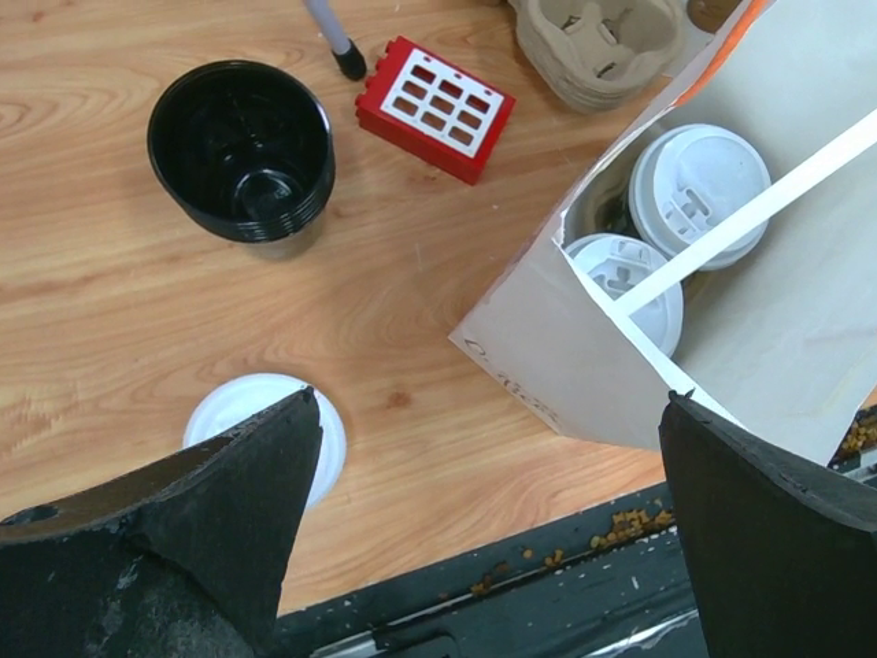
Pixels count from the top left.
Sanity check: how long is the small red gridded block really in cm? No need to be exact. Answer in a sentence.
Based on the photo, the length of the small red gridded block is estimated at 10 centimeters.

The small red gridded block: how wide in cm? No need to be exact. Answer in a sentence.
The real width of the small red gridded block is roughly 7 centimeters.

Which is the far one, the small red gridded block or the cup seen at (240,126)? Answer in a sentence.
Of the small red gridded block and the cup seen at (240,126), the one sitting further away is the small red gridded block.

